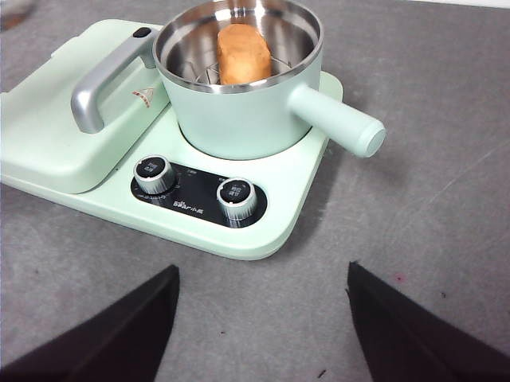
side-to-side offset of the lid @ (46, 153) from fingertips
Tell me briefly.
Roughly 20.0 centimeters to the left.
How far in the gripper's pointing direction does the lid @ (46, 153) lie beyond the fingertips? Tell me briefly.
Roughly 22.1 centimeters.
